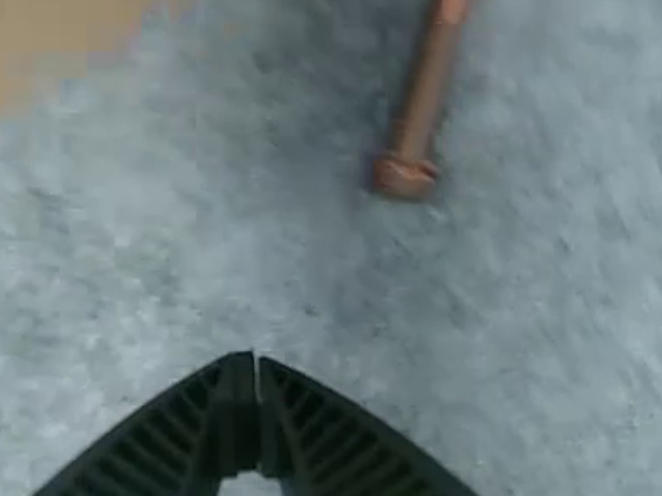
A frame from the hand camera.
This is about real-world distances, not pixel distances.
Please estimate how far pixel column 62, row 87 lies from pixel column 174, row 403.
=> ~12.7 cm
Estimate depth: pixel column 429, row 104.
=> ~20.1 cm
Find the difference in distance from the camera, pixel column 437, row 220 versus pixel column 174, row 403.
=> ~10.1 cm
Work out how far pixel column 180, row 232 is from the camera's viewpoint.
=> ~20.9 cm
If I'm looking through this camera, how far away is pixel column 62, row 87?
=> ~20.7 cm
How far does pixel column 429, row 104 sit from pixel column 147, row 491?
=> ~13.7 cm
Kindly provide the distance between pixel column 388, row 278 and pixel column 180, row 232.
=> ~5.8 cm
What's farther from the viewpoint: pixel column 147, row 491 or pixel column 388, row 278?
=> pixel column 388, row 278
